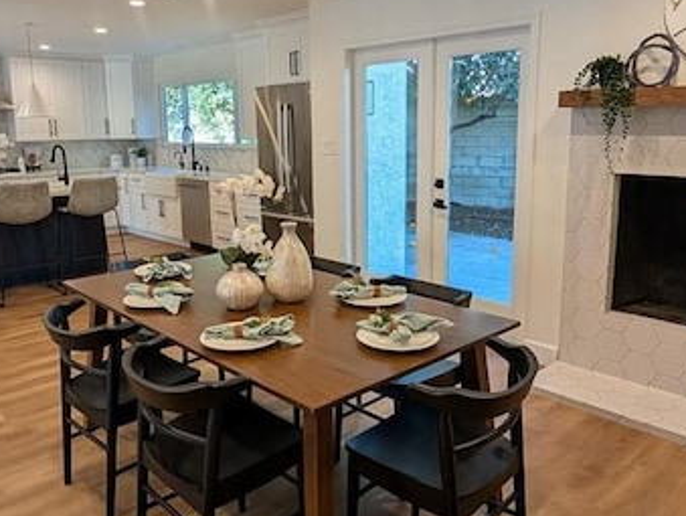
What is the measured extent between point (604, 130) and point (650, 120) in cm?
24

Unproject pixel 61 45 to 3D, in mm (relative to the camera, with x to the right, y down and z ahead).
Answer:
(-3365, -2543, 6912)

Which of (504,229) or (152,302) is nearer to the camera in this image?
(152,302)

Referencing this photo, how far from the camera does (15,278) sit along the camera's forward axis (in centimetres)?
562

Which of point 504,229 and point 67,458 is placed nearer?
point 67,458

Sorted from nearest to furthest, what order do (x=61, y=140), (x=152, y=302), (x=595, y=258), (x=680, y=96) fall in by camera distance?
(x=152, y=302) → (x=680, y=96) → (x=595, y=258) → (x=61, y=140)

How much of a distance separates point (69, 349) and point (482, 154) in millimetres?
2830

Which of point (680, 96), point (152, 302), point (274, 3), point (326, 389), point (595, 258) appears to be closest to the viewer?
point (326, 389)

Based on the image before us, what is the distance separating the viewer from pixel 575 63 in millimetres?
3384

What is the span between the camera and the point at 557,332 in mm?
3719

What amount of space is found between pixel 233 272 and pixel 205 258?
963mm

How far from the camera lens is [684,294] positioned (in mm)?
3399

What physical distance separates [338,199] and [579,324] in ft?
6.97

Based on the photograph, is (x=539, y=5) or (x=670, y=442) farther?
(x=539, y=5)

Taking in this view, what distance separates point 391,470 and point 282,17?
15.1 feet

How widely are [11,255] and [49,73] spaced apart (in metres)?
3.24

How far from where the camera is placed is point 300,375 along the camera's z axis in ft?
5.87

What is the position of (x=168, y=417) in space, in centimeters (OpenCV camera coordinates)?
(-66, 59, 224)

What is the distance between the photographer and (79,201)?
5448 millimetres

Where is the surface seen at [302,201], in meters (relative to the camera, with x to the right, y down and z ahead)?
(-0.37, -0.51, 5.25)

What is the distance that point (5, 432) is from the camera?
302 cm

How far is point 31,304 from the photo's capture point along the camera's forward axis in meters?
5.10

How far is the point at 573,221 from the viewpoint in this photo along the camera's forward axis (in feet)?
11.5
